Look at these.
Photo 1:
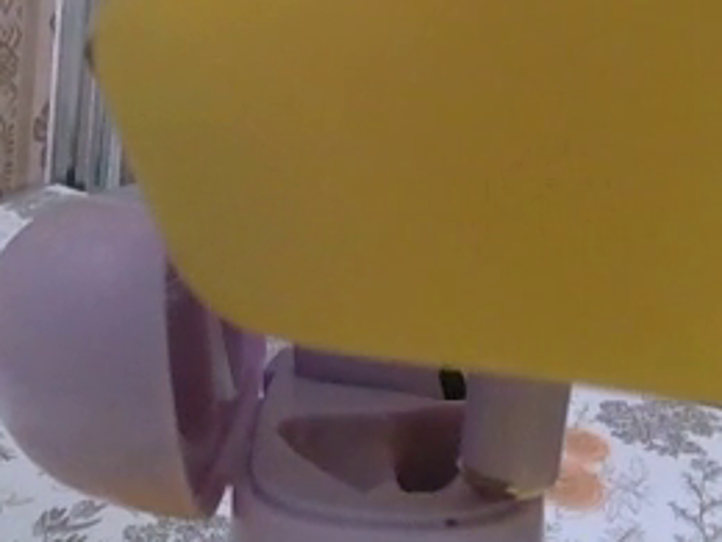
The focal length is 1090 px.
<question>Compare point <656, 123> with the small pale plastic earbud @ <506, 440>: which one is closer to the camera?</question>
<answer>Point <656, 123></answer>
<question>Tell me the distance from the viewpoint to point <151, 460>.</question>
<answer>6.5 cm</answer>
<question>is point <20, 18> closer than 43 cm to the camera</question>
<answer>No</answer>
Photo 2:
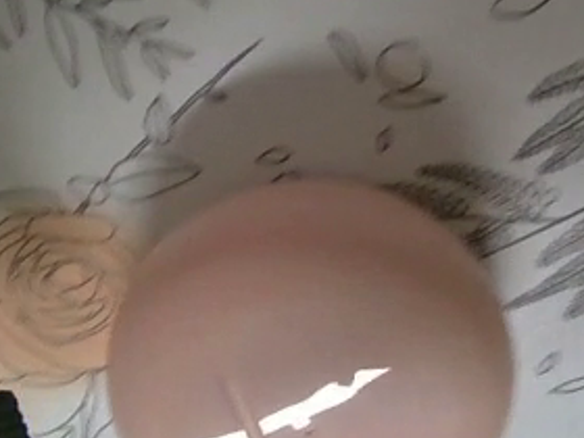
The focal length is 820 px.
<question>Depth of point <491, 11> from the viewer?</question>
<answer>9.2 cm</answer>
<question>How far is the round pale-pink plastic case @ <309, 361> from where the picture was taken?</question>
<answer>9.6 cm</answer>
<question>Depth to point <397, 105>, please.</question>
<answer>9.9 cm</answer>
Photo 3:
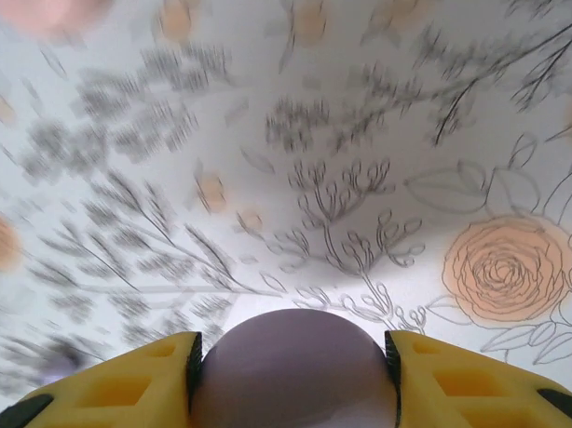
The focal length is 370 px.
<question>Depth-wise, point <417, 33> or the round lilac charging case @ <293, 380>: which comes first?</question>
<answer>The round lilac charging case @ <293, 380></answer>
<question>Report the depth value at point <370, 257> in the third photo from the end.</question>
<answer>4.0 cm</answer>
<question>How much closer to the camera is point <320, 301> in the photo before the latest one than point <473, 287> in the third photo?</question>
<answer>3.0 cm</answer>
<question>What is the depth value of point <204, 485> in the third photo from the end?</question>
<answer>6.8 cm</answer>
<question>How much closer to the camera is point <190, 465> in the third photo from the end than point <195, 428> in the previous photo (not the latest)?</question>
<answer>3.7 cm</answer>
